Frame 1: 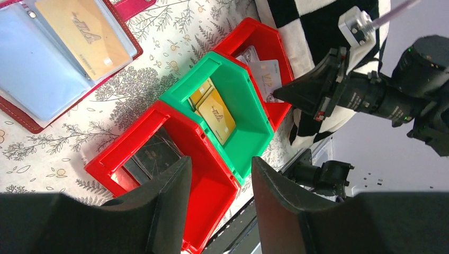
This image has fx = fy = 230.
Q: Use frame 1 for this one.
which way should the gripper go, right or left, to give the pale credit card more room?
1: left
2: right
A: 2: right
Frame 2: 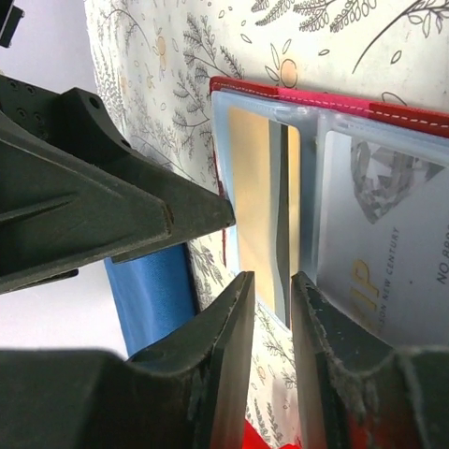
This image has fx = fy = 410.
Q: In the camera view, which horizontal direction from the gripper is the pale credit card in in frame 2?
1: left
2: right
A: 2: right
